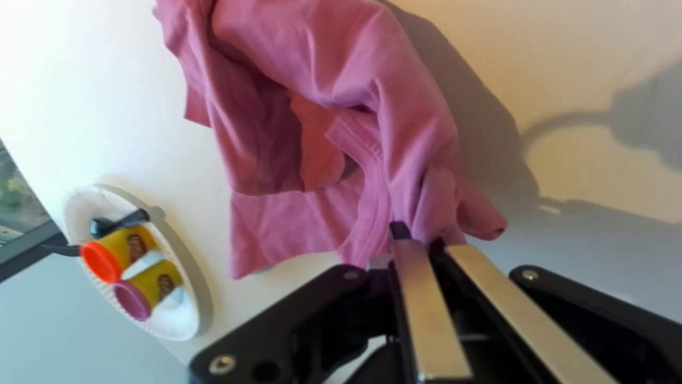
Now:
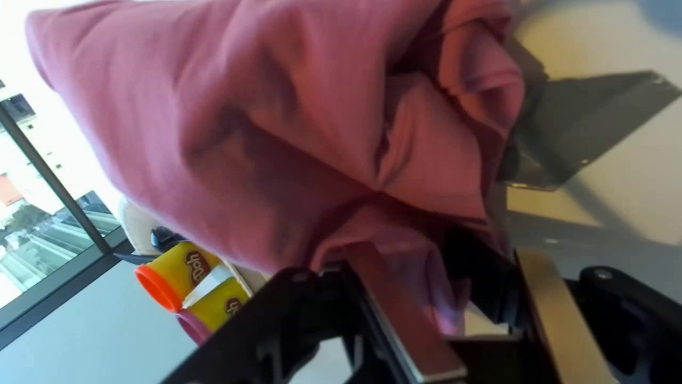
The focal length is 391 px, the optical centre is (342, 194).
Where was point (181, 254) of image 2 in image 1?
[124, 236]
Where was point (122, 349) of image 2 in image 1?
[1, 373]
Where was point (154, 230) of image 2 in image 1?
[96, 219]
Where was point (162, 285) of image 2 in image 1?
[108, 257]
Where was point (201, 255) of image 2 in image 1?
[141, 238]
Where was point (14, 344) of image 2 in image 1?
out of view
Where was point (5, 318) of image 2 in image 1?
out of view
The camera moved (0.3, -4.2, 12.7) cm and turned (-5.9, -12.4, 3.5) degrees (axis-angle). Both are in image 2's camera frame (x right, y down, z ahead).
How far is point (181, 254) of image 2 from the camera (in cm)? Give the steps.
Match in image 1: (124, 236)
Lens distortion: small
With the camera's turn undone = (124, 236) rotated by (5.9, 12.4, -3.5) degrees = (227, 203)
Disparity in y = 203 - 254 = -51 px
Pixels from centre = 203 - 194 = 9 px
Depth = (focal length × move down - pixels from centre × move ahead) / disparity = (391 × (-4.2) - 9 × 12.7) / (-51) = (-1642.2 - 114.3) / (-51) = -1756.5 / (-51) = 34.4 cm
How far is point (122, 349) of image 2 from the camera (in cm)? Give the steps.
Match in image 1: (1, 373)
Lens distortion: small
With the camera's turn undone = (1, 373) rotated by (5.9, 12.4, -3.5) degrees = (145, 320)
Disparity in y = 320 - 349 = -29 px
Pixels from centre = 320 - 194 = 126 px
Depth = (focal length × move down - pixels from centre × move ahead) / disparity = (391 × (-4.2) - 126 × 12.7) / (-29) = (-1642.2 - 1600.2) / (-29) = -3242.4 / (-29) = 111.8 cm
